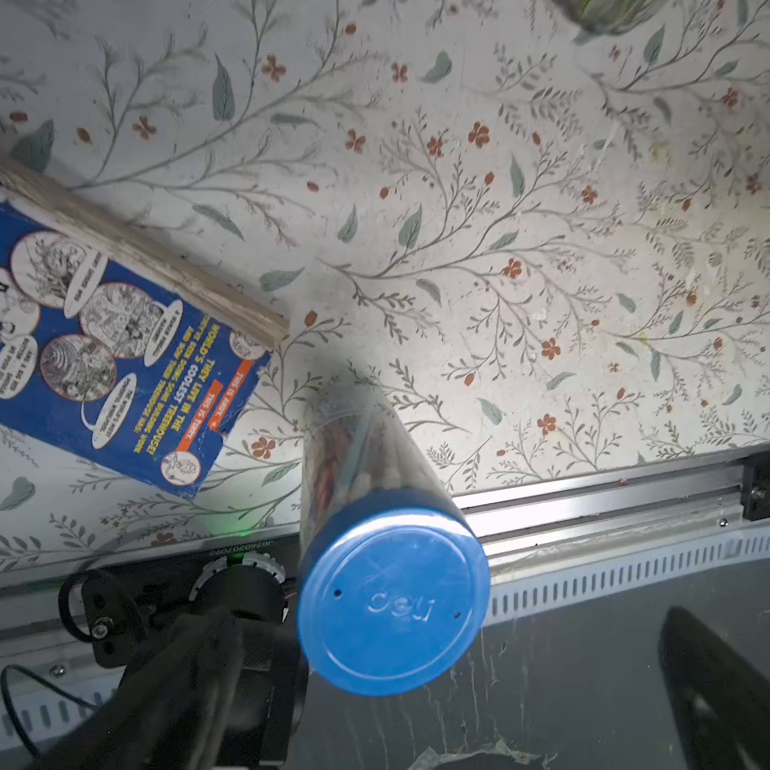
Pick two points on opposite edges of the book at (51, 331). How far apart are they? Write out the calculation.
True size ≈ 12.9 cm
Opposite edges: (12, 428), (100, 211)
Apparent size = √((100 − 12)² + (428 − 211)²) = 234 px
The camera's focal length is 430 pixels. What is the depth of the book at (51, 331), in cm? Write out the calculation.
Depth = focal length × true size ÷ apparent size = 430 × 12.9 ÷ 234 = 23.7 cm
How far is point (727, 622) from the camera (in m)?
0.511
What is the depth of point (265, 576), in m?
0.340
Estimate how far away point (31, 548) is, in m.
0.286
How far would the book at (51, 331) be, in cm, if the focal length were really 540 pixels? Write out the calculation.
Depth = focal length × true size ÷ apparent size = 540 × 12.9 ÷ 234 = 29.8 cm
